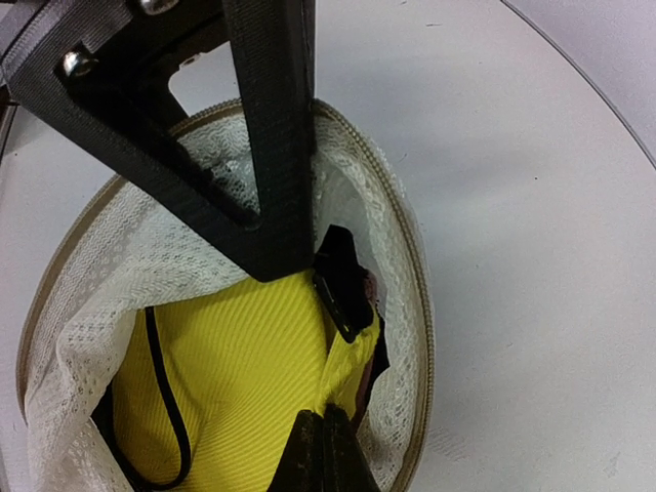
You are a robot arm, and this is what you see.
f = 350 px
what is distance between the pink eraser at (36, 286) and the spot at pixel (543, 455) I can't tell, because I don't see any pink eraser.
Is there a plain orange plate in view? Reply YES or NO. NO
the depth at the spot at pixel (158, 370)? 12.8 cm
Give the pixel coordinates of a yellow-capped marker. The camera can't see the yellow-capped marker from here.
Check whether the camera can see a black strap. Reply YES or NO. YES
